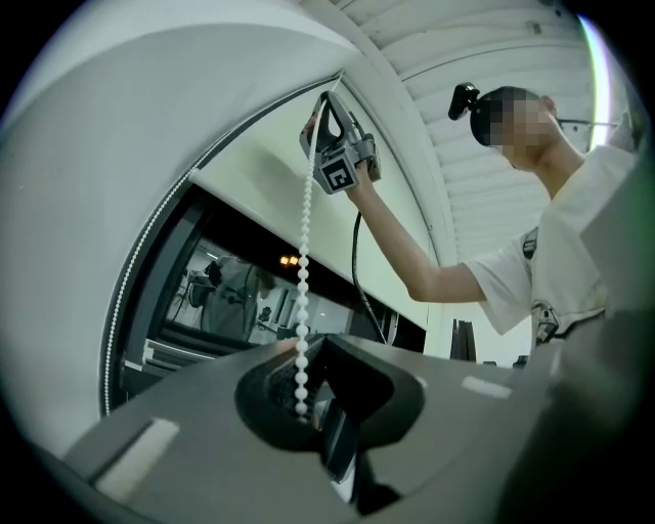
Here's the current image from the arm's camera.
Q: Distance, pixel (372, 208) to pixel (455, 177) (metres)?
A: Roughly 1.656 metres.
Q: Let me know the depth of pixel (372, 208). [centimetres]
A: Around 29.0 centimetres.
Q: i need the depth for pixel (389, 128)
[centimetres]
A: 82.6 centimetres from the camera.
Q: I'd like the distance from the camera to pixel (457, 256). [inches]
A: Depth: 82.7 inches.
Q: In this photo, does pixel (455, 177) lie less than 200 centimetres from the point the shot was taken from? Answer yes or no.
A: yes
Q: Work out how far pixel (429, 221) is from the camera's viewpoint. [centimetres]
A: I'd estimate 144.4 centimetres.
